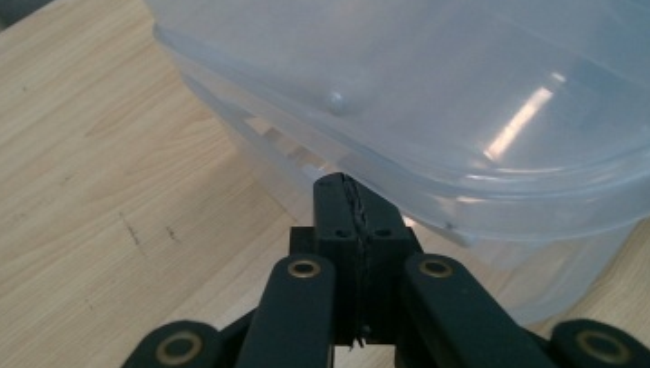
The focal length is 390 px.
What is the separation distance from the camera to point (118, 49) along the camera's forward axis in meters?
0.332

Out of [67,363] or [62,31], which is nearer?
[67,363]

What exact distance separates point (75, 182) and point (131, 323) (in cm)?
11.8

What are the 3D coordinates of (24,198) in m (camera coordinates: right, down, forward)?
(-0.219, 0.011, 0.271)

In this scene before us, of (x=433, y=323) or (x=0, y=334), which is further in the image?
(x=0, y=334)

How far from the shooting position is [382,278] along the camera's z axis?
0.082m

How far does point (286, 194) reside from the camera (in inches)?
9.70

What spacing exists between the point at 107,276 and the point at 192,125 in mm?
119

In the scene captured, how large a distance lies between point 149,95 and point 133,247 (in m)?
0.127

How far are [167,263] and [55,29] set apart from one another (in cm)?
27.4

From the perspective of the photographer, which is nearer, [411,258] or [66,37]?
[411,258]

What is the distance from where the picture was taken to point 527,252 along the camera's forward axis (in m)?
0.229

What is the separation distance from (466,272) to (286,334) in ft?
0.118

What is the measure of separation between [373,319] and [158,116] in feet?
0.870

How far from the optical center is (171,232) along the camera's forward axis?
0.818 ft

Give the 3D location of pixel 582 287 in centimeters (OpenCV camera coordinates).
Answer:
(13.5, 5.5, 21.4)

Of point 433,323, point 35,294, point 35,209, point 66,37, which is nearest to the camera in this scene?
point 433,323

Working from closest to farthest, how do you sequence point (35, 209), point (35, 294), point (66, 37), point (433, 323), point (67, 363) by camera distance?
point (433, 323), point (67, 363), point (35, 294), point (35, 209), point (66, 37)

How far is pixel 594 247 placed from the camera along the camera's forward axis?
221 millimetres

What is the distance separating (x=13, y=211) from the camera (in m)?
0.267

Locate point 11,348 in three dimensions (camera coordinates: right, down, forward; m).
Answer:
(-0.188, 0.099, 0.224)

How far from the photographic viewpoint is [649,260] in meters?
0.216

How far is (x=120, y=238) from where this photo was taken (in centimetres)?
25.0
